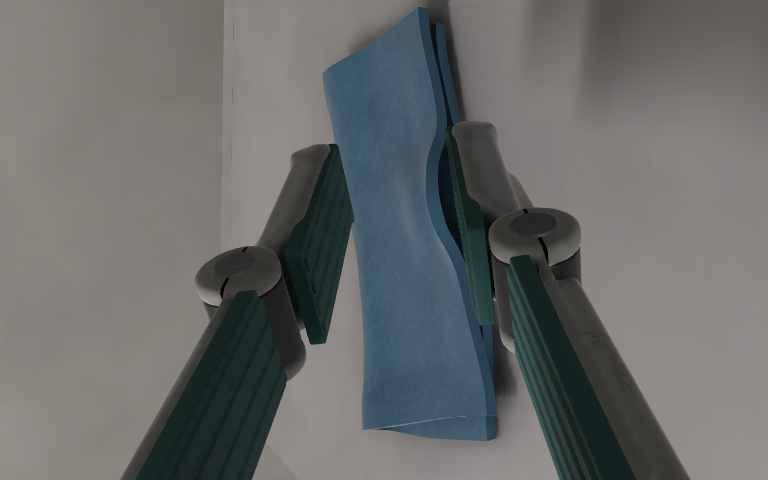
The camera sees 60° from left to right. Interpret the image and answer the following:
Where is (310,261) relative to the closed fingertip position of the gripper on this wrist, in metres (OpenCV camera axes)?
(-0.018, 0.014, -0.034)

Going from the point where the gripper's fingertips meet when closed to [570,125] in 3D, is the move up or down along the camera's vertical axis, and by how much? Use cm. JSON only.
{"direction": "up", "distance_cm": 2.7}

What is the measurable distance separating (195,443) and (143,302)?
118.5 centimetres

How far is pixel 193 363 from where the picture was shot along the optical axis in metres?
0.108

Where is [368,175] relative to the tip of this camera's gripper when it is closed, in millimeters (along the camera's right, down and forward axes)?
(-10, -19, 120)

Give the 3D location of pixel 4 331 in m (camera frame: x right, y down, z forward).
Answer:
(-0.617, 0.149, 1.091)

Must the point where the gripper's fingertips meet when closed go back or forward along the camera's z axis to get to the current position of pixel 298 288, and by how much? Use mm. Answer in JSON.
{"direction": "back", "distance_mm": 34}

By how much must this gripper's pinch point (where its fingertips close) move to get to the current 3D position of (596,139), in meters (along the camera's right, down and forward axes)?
(0.061, -0.021, 0.030)

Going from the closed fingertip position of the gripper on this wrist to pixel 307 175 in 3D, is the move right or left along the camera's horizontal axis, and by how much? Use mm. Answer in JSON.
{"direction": "left", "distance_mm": 22}

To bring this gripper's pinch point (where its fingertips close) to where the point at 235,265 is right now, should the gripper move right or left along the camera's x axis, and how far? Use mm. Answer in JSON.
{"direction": "left", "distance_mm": 32}

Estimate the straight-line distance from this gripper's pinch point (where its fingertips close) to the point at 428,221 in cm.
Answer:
8.1

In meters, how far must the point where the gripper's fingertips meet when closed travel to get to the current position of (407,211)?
0.092

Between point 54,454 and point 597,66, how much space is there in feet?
4.093

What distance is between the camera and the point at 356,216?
0.984ft

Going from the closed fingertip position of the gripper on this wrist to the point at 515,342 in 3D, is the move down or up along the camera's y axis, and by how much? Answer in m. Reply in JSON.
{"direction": "down", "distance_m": 0.029}

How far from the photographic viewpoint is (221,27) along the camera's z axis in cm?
117.4

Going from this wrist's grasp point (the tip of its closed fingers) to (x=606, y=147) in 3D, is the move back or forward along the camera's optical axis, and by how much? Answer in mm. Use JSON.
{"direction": "forward", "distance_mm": 28}

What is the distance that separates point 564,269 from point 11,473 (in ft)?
4.221

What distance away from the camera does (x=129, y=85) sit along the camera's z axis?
111.2cm

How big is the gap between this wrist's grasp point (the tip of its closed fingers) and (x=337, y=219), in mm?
16
